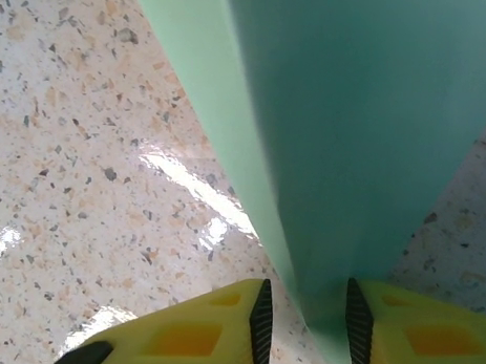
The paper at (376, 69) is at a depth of nine centimetres.
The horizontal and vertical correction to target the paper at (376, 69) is one centimetre to the right and five centimetres up.
